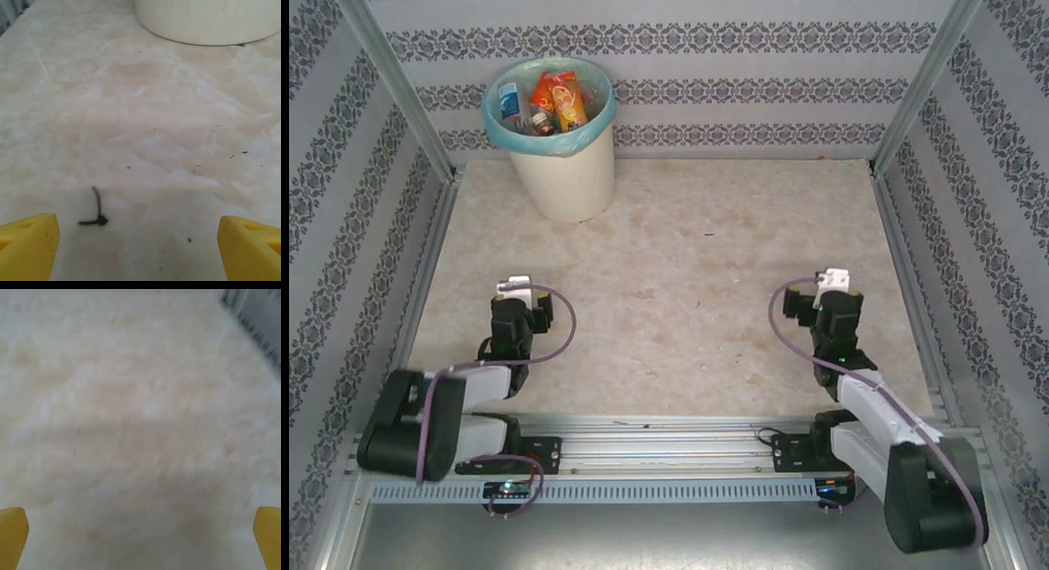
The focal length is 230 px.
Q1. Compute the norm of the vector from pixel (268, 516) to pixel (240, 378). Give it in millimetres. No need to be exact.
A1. 258 mm

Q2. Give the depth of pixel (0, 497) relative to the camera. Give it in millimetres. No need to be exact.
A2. 184 mm

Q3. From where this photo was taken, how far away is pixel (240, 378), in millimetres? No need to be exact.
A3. 306 mm

